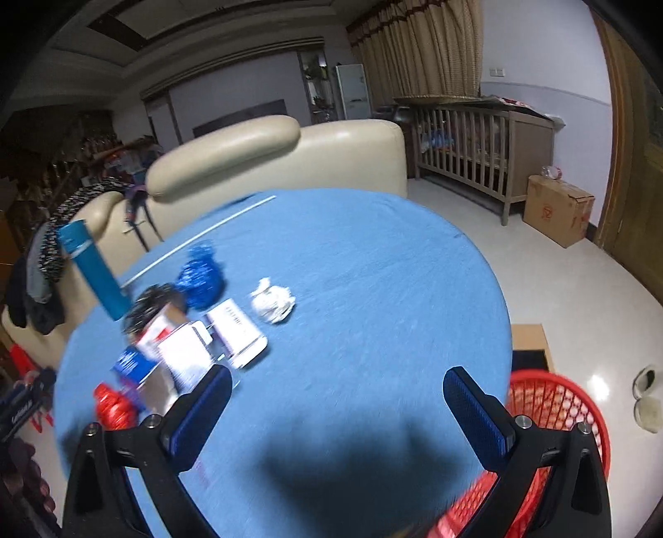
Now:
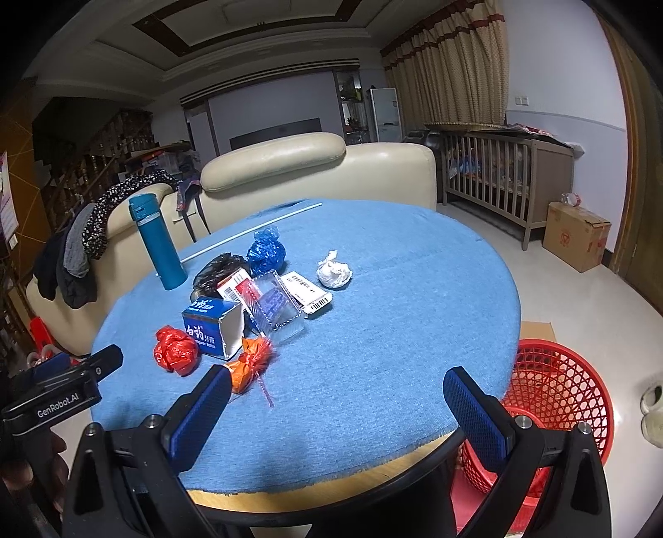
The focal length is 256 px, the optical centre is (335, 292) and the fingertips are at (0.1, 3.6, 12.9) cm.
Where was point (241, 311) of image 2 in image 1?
[164, 371]
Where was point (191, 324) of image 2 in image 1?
[121, 383]
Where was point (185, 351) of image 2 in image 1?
[120, 416]
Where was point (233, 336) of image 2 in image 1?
[162, 398]
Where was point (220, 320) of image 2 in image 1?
[140, 388]
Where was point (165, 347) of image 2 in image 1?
[102, 410]
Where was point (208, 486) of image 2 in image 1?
out of view
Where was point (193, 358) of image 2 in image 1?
[130, 421]
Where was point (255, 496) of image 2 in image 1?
out of view
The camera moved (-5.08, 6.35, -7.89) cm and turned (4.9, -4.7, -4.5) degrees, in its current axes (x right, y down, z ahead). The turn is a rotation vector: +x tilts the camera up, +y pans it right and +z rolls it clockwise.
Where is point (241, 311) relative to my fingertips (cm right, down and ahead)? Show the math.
In image 1: (164, 371)
Lens distortion: too large to triangulate
Estimated depth ≈ 30.0 cm
Right of the camera ≈ -11.5 cm
Down from the camera ≈ 2.3 cm
Offset = (right, down, depth) - fingertips = (-11.5, 2.3, 30.0) - (0.1, 3.6, 12.9) = (-11.6, -1.3, 17.1) cm
Between the fingers? no
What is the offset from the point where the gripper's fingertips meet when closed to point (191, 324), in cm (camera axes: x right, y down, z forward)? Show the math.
In image 1: (121, 383)
Lens distortion: too large to triangulate
Estimated depth ≈ 29.7 cm
Right of the camera ≈ -19.0 cm
Down from the camera ≈ 4.2 cm
Offset = (right, down, depth) - fingertips = (-19.0, 4.2, 29.7) - (0.1, 3.6, 12.9) = (-19.1, 0.6, 16.8) cm
Between the fingers? no
